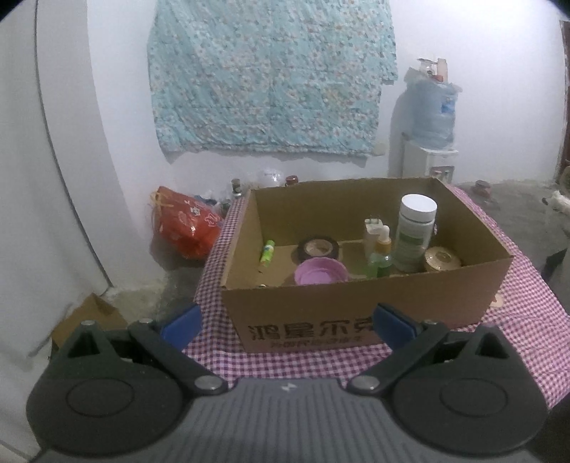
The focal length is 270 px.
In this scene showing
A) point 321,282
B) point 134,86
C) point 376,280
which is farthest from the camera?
point 134,86

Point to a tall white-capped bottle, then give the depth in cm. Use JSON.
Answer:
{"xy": [414, 232], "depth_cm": 35.3}

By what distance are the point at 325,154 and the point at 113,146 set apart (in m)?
1.112

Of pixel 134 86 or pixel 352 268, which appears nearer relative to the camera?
pixel 352 268

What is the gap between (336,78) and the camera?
121.1 cm

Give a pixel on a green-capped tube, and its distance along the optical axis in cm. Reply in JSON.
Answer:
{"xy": [267, 253], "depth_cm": 44.4}

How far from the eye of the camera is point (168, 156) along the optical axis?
1.305m

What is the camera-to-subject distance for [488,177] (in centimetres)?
157.5

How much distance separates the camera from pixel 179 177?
1.395m

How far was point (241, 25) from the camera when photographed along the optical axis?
1.001m

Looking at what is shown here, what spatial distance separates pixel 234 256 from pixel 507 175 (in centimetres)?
235.6

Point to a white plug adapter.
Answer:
(373,232)

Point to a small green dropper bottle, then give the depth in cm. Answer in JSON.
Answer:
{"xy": [381, 258], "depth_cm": 33.8}

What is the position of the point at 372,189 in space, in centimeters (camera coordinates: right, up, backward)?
(13.7, 8.4, -40.1)

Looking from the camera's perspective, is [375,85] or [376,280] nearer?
[376,280]

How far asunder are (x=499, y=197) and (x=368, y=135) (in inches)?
43.72

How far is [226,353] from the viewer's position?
300 millimetres

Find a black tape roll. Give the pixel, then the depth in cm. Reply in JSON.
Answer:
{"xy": [318, 248], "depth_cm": 45.6}

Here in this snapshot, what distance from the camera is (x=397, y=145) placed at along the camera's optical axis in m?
1.450

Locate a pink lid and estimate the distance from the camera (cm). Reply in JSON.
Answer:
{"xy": [320, 275], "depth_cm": 40.7}

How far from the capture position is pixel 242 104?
1.239 m

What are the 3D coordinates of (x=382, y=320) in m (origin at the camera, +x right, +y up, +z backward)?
(0.047, -0.039, -0.122)

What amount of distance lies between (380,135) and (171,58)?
1.251 m
